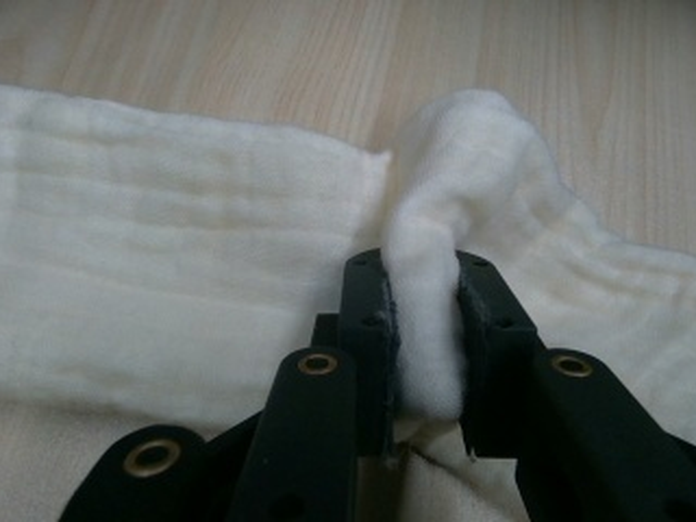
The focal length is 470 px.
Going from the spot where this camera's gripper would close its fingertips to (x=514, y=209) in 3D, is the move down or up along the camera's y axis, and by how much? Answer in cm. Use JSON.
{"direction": "up", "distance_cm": 2.0}

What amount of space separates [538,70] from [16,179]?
14.8cm

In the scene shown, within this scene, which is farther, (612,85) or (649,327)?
(612,85)

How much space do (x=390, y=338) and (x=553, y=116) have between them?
0.107 m

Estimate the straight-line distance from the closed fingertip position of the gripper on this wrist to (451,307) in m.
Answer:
0.026

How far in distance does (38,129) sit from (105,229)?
0.028 meters

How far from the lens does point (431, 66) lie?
0.486ft

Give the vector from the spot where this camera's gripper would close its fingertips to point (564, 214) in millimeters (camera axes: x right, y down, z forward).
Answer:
(37, -19, 0)

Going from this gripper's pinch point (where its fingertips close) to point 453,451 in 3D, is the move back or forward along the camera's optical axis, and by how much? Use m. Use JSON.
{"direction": "back", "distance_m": 0.025}

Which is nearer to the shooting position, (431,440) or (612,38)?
(431,440)

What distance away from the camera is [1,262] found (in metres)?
0.095

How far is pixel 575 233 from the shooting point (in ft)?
0.361

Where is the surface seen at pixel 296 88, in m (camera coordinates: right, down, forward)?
(-0.015, -0.051, 0.141)

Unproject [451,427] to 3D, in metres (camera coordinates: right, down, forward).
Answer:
(0.019, 0.031, 0.086)

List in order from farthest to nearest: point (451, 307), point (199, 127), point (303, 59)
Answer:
point (303, 59), point (199, 127), point (451, 307)

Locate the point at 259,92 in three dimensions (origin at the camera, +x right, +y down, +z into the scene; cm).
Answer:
(-2.5, -4.9, 13.9)

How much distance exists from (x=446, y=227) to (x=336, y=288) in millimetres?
27

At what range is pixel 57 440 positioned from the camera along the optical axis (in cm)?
9.9

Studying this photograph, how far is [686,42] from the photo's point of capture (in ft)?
0.536

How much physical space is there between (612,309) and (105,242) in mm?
109

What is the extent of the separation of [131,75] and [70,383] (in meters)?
0.091

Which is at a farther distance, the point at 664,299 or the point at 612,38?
the point at 612,38

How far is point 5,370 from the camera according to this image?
0.087 metres

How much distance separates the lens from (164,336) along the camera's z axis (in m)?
0.092

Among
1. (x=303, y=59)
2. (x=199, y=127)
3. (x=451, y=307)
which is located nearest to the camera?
(x=451, y=307)

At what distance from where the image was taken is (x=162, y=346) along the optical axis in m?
0.091

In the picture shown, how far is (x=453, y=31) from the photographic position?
0.155 metres
